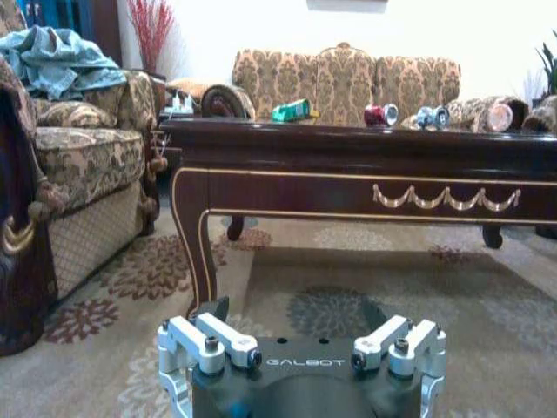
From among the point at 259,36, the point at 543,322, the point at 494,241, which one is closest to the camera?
the point at 543,322

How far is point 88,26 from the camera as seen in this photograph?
2.334 metres

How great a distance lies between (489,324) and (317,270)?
68.7 centimetres

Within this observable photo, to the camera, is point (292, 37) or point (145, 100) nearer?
point (145, 100)

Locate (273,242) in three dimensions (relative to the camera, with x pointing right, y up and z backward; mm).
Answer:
(-47, -131, -1597)

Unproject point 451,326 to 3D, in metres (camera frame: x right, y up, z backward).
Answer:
(0.618, -0.316, -1.021)

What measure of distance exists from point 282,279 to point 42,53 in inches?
50.10

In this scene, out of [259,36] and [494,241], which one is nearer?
[494,241]

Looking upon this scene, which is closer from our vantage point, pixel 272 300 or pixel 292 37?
pixel 272 300

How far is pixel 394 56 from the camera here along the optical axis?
2572 millimetres

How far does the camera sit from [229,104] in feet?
6.511

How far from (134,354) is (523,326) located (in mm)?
1346

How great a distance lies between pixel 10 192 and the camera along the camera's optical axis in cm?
77.3

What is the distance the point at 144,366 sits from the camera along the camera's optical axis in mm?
818

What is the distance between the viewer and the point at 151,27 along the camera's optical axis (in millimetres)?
2576

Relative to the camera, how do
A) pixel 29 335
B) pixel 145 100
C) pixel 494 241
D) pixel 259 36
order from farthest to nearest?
pixel 259 36 → pixel 494 241 → pixel 145 100 → pixel 29 335

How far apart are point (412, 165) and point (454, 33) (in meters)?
2.615

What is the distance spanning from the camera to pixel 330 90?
2540mm

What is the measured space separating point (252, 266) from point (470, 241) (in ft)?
4.490

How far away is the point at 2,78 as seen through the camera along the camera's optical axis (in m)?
0.709

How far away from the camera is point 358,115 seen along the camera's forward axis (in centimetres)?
253.2

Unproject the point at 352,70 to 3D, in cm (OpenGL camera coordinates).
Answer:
(63.9, 95.1, -253.8)

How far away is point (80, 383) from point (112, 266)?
60.2 centimetres
